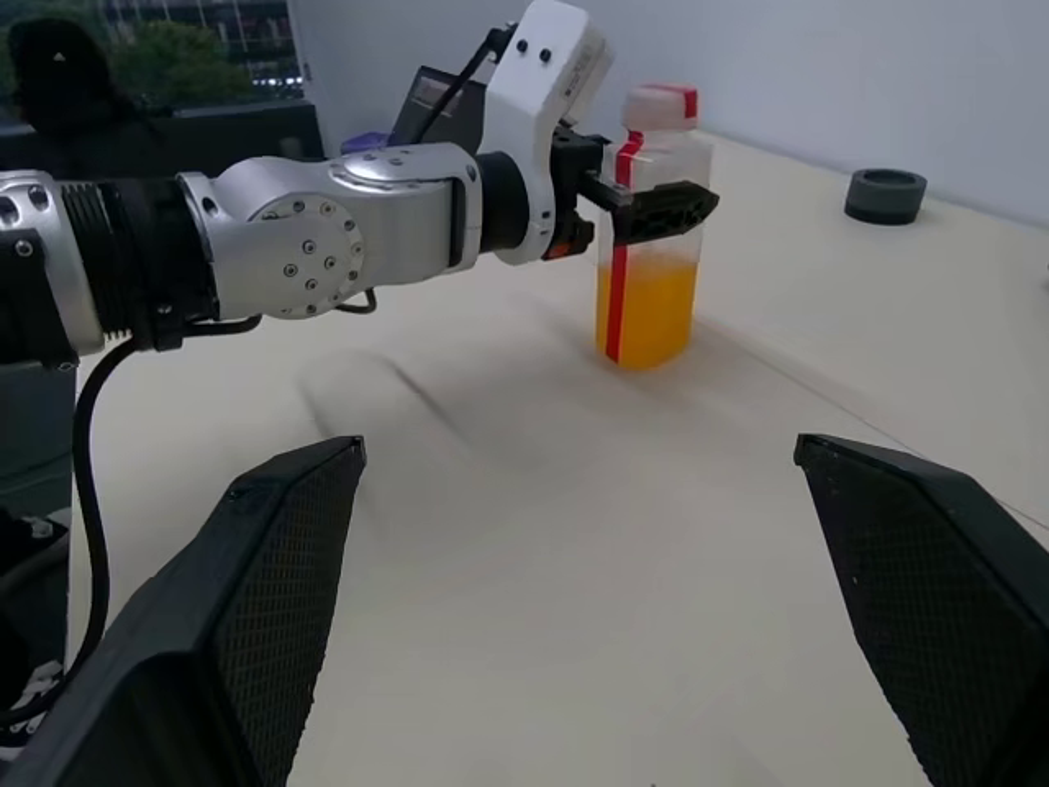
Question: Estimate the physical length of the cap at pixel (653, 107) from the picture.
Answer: 3.7cm

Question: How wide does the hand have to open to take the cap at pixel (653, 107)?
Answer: 2.3cm

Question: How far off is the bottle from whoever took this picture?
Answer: 37.5cm

